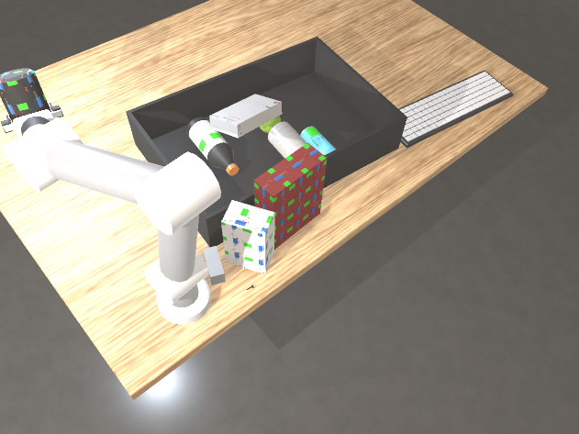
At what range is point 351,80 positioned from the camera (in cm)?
152.2

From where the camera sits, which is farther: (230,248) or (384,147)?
(384,147)

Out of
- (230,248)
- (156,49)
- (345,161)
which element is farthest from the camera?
(156,49)

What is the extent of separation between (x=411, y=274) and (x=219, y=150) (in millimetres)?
994

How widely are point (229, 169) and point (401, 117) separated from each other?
0.466 m

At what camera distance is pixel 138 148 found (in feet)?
4.804

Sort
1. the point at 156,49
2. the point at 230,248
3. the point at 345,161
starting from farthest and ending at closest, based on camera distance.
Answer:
the point at 156,49
the point at 345,161
the point at 230,248

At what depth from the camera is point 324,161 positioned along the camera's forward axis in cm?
118.8

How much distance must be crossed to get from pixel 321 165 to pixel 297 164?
0.057 m

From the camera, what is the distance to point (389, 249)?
2.094 m

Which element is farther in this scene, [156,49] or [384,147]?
[156,49]

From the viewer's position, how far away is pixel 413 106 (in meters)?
1.574

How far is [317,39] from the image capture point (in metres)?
1.579

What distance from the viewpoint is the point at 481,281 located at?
79.49 inches

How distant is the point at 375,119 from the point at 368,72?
24.9 centimetres

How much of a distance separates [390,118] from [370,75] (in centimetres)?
28.8

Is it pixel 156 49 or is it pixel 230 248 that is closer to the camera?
pixel 230 248

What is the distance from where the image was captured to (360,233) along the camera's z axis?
83.98 inches

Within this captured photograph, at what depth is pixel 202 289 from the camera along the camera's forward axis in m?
1.183

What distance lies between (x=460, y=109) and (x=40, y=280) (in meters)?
1.552

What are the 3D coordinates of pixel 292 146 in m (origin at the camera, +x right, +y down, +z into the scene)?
(0.007, -0.178, 1.357)

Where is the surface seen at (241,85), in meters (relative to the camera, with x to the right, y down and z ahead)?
(-0.134, -0.372, 1.535)

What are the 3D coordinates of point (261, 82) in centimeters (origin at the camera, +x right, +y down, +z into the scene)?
(-8.2, -39.2, 157.0)
